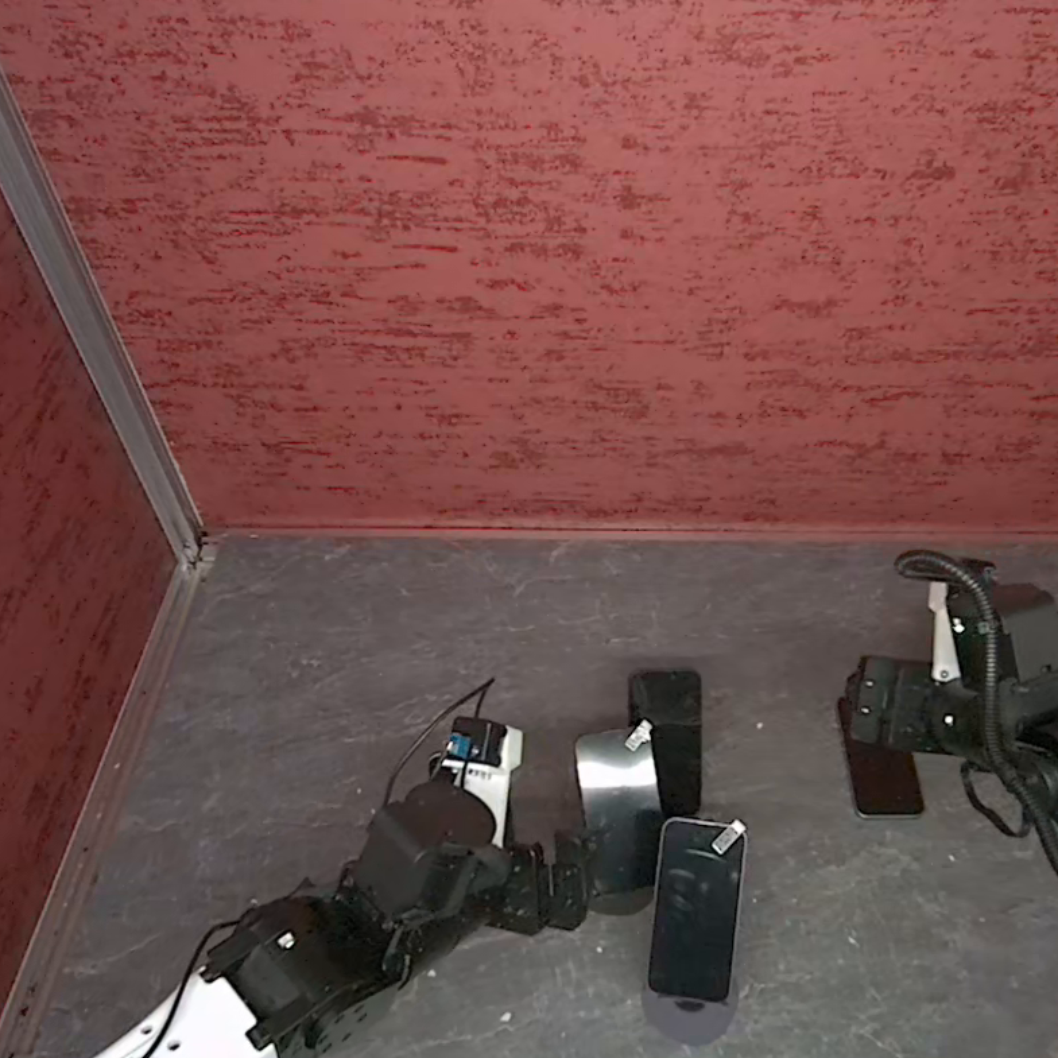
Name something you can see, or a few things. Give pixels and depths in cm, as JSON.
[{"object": "purple phone stand", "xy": [692, 1019], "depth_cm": 86.0}, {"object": "silver-backed phone on black stand", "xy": [617, 783], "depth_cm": 89.1}, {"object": "black phone on rear stand", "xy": [673, 704], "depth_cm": 93.8}]
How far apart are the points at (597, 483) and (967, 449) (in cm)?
44.2
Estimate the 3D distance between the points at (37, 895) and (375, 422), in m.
0.60
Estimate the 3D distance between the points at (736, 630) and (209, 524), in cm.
69.0
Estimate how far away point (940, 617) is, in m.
0.64
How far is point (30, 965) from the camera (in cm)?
94.0
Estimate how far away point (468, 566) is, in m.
1.20
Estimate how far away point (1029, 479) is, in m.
1.20
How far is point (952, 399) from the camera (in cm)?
110.3
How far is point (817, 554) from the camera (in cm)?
122.6
